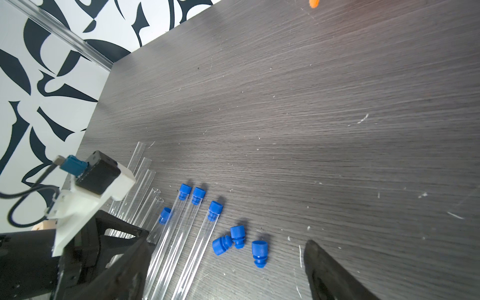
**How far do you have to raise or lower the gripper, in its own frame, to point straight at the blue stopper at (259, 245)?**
6.4 cm down

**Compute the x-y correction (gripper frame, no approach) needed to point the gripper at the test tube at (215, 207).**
2.1 cm left, 6.4 cm down

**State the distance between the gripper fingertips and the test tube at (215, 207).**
11.6 cm

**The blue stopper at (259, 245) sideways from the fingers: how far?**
2.6 cm right

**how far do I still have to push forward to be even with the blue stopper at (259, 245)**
4.8 cm

